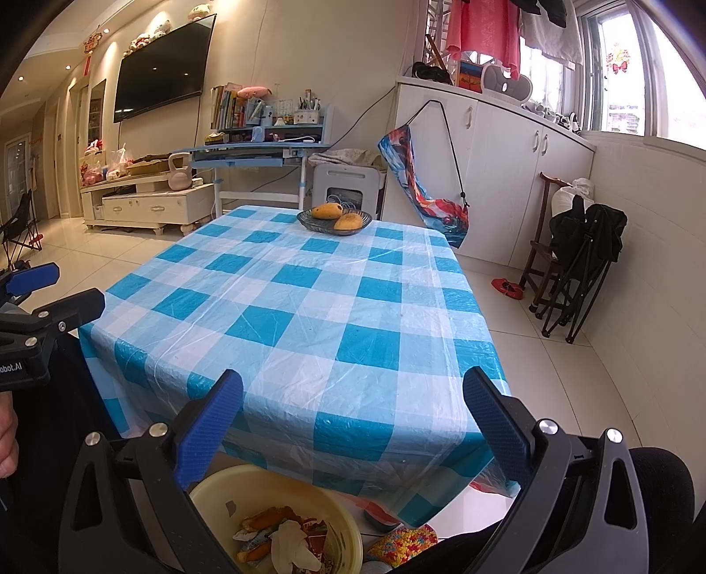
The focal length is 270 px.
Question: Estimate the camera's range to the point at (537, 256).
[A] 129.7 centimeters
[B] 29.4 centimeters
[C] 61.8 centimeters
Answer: A

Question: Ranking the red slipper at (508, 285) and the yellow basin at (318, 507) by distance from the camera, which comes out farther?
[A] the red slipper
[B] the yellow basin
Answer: A

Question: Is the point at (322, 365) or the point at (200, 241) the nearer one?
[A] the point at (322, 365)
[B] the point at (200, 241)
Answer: A

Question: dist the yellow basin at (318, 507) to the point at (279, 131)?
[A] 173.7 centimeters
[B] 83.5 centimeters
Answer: A

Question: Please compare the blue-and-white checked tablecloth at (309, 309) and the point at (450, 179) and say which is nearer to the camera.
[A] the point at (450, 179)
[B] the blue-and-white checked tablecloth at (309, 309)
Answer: B

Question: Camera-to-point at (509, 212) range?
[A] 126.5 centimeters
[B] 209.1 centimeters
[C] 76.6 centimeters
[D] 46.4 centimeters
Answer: A

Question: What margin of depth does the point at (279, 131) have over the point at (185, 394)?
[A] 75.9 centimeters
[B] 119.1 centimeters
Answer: B

